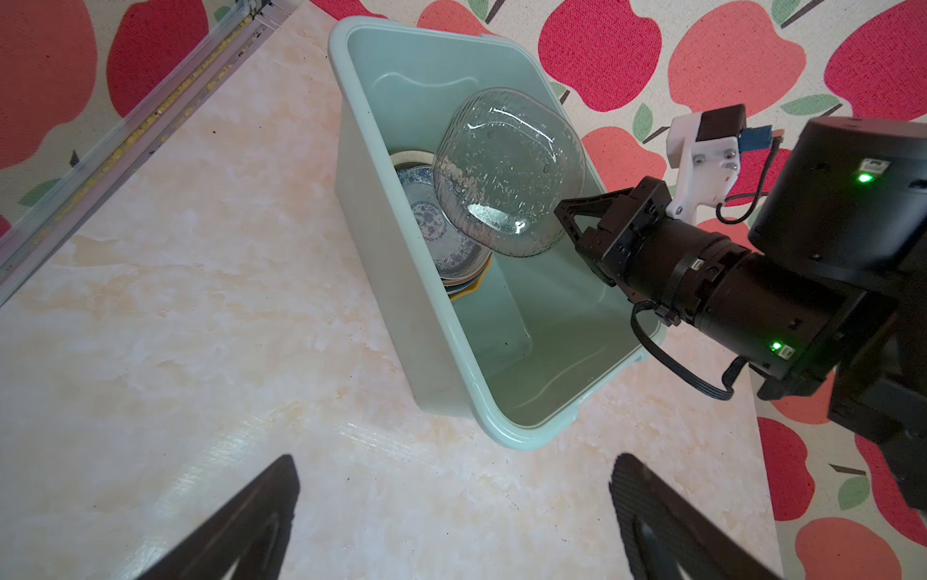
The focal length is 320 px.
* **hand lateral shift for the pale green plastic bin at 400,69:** 52 millimeters left
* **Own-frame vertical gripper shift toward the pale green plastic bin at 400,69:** Up
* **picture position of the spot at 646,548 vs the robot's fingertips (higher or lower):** Lower
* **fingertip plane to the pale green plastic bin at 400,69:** 328 millimeters
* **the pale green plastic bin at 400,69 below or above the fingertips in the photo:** Above
